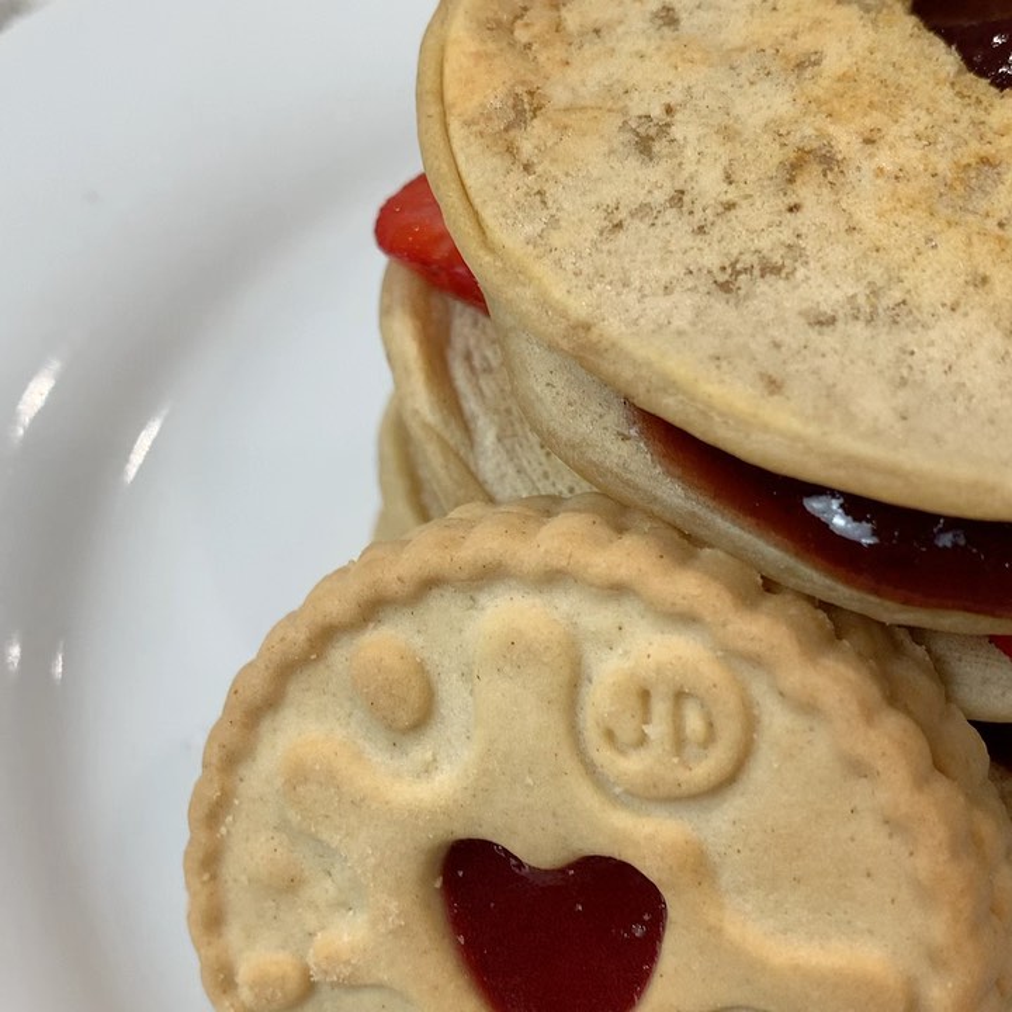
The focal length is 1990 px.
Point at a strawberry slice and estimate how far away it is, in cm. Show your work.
Pixel: (425, 242)
Edge pixels: (392, 197), (482, 311)
Span in pixels = √((482 - 392)² + (311 - 197)²) = 145 px
True span ≈ 1.2 cm
Distance from the camera = focal length · true span / span in pixels = 1990 · 1.2 / 145 = 16.5 cm
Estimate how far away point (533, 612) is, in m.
0.14
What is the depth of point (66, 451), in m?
0.18
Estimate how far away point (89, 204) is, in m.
0.19
